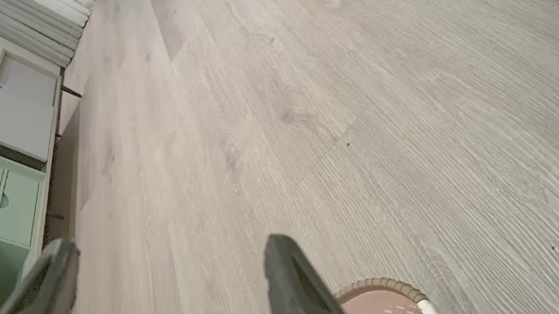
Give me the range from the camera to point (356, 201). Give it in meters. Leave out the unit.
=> 0.74
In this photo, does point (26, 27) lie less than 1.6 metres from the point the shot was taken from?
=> No
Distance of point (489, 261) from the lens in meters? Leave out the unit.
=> 0.57
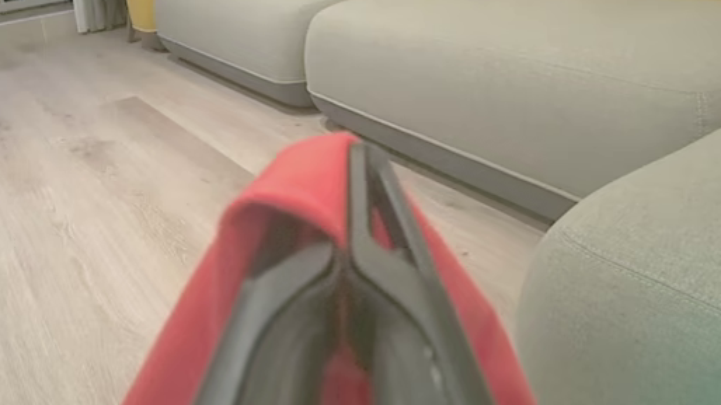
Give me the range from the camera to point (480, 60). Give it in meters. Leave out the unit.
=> 1.33
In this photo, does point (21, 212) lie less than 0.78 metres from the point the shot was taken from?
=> No
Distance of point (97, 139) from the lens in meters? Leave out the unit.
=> 2.11
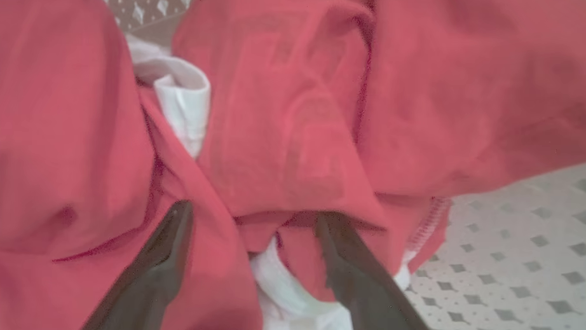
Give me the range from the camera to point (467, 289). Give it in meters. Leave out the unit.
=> 0.16
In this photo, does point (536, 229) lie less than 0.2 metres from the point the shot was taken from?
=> Yes
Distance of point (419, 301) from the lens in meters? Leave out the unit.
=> 0.17
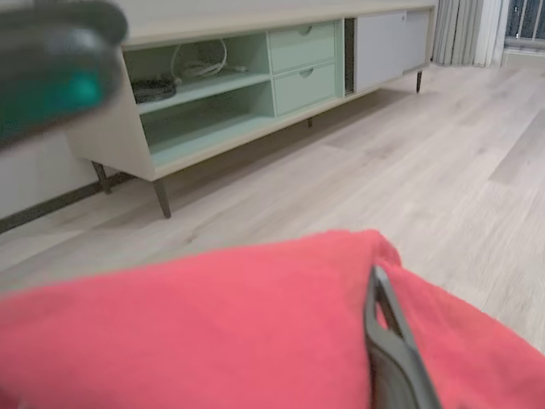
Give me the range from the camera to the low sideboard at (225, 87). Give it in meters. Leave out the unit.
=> 1.39
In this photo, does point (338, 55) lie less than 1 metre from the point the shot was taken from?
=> No
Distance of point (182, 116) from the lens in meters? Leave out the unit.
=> 1.70
